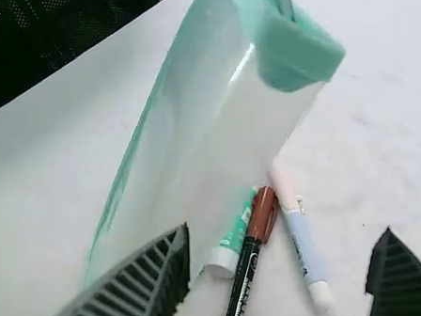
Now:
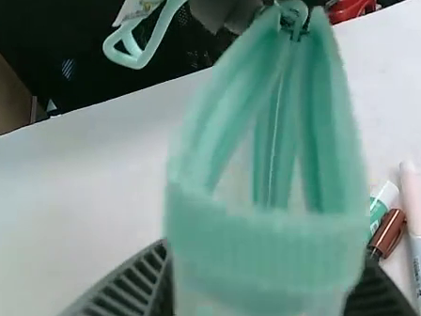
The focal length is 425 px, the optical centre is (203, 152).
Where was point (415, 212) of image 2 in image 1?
[283, 185]
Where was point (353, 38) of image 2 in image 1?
[187, 11]
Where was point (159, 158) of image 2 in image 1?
[11, 209]
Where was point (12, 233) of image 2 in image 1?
out of view
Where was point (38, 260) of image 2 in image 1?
out of view
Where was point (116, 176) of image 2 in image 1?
out of view
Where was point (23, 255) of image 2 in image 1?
out of view
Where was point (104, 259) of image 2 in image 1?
out of view
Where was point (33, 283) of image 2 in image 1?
out of view
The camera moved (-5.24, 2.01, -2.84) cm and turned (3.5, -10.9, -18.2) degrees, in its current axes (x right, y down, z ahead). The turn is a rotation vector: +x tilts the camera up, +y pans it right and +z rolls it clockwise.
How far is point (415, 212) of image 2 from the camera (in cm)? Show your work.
Same point in image 1: (283, 185)
Lens distortion: small
With the camera's turn undone = (283, 185) rotated by (-3.5, 10.9, 18.2) degrees = (351, 252)
Parallax in x = 351 - 415 = -64 px
Pixels from centre = 351 - 203 = 148 px
Depth = (focal length * move right - pixels from centre * move ahead) / parallax = (425 * (-5.24) - 148 * (-2.84)) / (-64) = (-2227 - (-420.32)) / (-64) = -1806.68 / (-64) = 28.2 cm
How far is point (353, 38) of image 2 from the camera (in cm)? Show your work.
Same point in image 1: (187, 11)
Lens distortion: small
With the camera's turn undone = (187, 11) rotated by (-3.5, 10.9, 18.2) degrees = (308, 51)
Parallax in x = 308 - 353 = -45 px
Pixels from centre = 308 - 203 = 105 px
Depth = (focal length * move right - pixels from centre * move ahead) / parallax = (425 * (-5.24) - 105 * (-2.84)) / (-45) = (-2227 - (-298.2)) / (-45) = -1928.8 / (-45) = 42.9 cm
